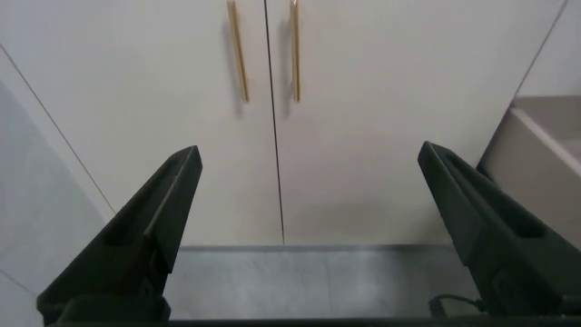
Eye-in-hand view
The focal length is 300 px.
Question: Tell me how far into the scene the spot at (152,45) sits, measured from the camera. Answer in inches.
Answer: 16.3 in

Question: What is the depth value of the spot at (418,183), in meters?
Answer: 0.607 m

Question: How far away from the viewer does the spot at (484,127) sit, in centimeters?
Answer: 51.6 cm

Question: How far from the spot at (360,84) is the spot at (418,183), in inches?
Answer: 10.7 in

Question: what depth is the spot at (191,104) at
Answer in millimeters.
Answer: 479 mm

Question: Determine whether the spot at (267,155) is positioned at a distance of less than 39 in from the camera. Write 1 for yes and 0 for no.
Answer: 1

